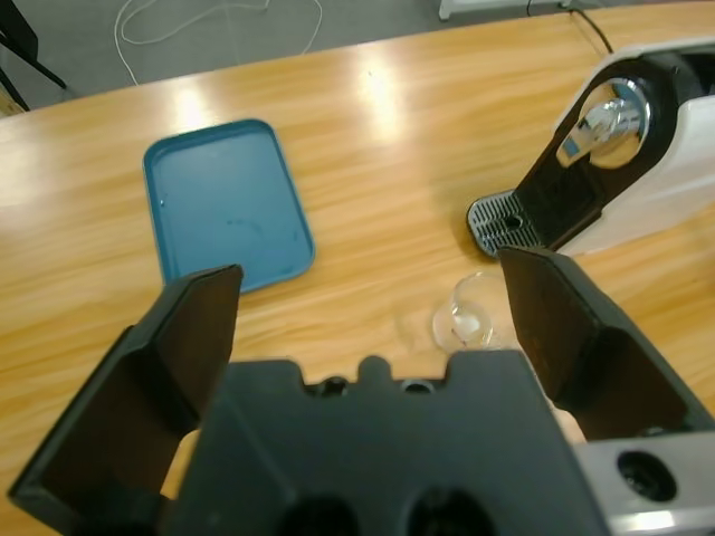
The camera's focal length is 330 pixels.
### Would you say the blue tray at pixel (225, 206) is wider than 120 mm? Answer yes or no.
Yes

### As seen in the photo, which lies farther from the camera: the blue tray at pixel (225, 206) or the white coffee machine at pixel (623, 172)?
The blue tray is further away.

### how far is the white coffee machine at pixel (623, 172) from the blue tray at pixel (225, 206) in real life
~41 cm

